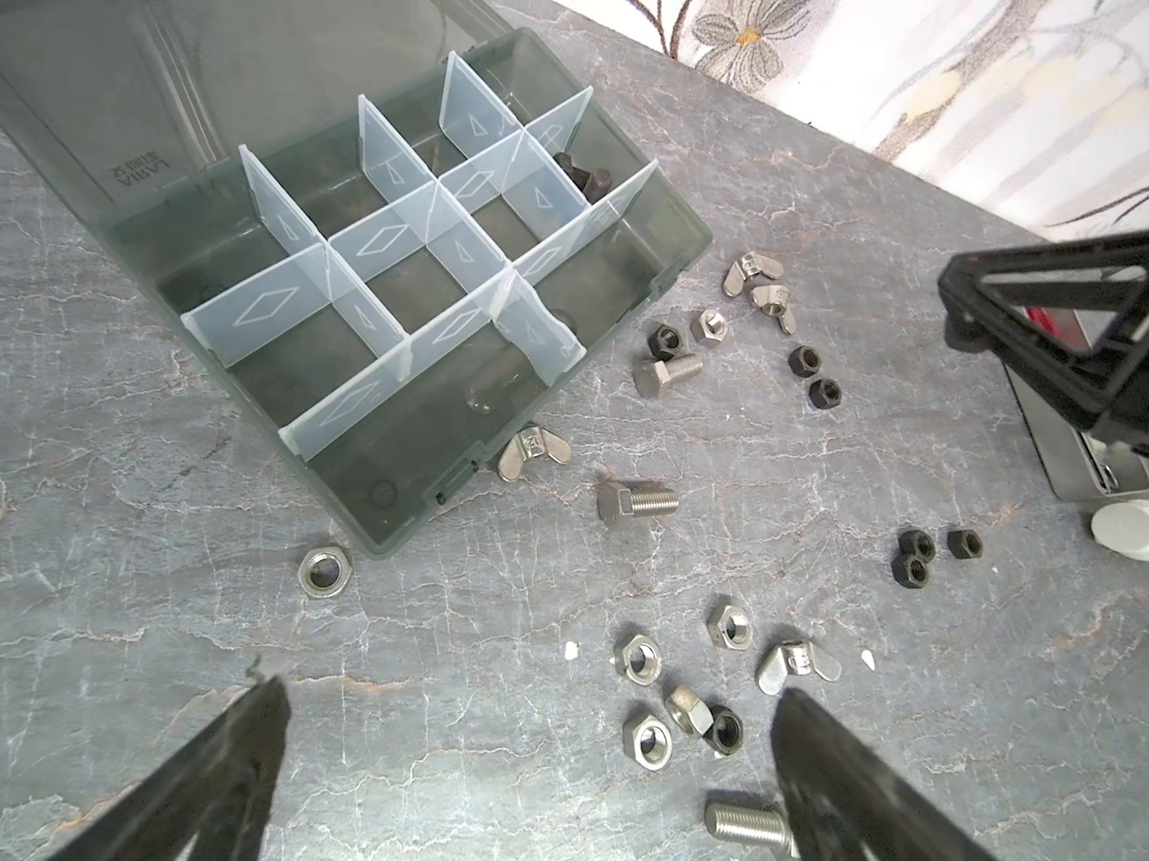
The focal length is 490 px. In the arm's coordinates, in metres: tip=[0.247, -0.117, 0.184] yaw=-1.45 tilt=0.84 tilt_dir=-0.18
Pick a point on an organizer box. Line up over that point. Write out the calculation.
Organizer box: pixel (403, 422)
Going straight down, the gripper lands at: (414, 645)
Error right in the image ≈ -0.014 m
Error up in the image ≈ 0.115 m
Image right, in the arm's axes = (cos(yaw), sin(yaw)) = (cos(-1.45), sin(-1.45)) = (0.121, -0.993)
Image up, in the arm's axes = (-sin(yaw), cos(yaw)) = (0.993, 0.121)
Move = error right * image right + error up * image up = -0.014 * (0.121, -0.993) + 0.115 * (0.993, 0.121) = (0.113, 0.028) m
Target = tip + move = (0.247, -0.117) + (0.113, 0.028) = (0.360, -0.089) m
Distance to move = sqrt(0.113^2 + 0.028^2) = 0.116 m
Lined up already (within 0.02 m)? 0.116 >= 0.02, so no
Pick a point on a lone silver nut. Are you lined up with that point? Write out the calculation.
Lone silver nut: pixel (324, 571)
Going straight down, the gripper lands at: (414, 645)
Error right in the image ≈ -0.048 m
Error up in the image ≈ 0.035 m
Image right, in the arm's axes = (cos(yaw), sin(yaw)) = (cos(-1.45), sin(-1.45)) = (0.121, -0.993)
Image up, in the arm's axes = (-sin(yaw), cos(yaw)) = (0.993, 0.121)
Move = error right * image right + error up * image up = -0.048 * (0.121, -0.993) + 0.035 * (0.993, 0.121) = (0.029, 0.052) m
Target = tip + move = (0.247, -0.117) + (0.029, 0.052) = (0.276, -0.065) m
Distance to move = sqrt(0.029^2 + 0.052^2) = 0.060 m
Lined up (within 0.02 m)? 0.060 >= 0.02, so no
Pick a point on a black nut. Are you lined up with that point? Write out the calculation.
Black nut: pixel (670, 340)
Going straight down, the gripper lands at: (414, 645)
Error right in the image ≈ 0.169 m
Error up in the image ≈ 0.190 m
Image right, in the arm's axes = (cos(yaw), sin(yaw)) = (cos(-1.45), sin(-1.45)) = (0.121, -0.993)
Image up, in the arm's axes = (-sin(yaw), cos(yaw)) = (0.993, 0.121)
Move = error right * image right + error up * image up = 0.169 * (0.121, -0.993) + 0.190 * (0.993, 0.121) = (0.209, -0.145) m
Target = tip + move = (0.247, -0.117) + (0.209, -0.145) = (0.456, -0.262) m
Distance to move = sqrt(0.209^2 + (-0.145)^2) = 0.254 m
Lined up (within 0.02 m)? 0.254 >= 0.02, so no
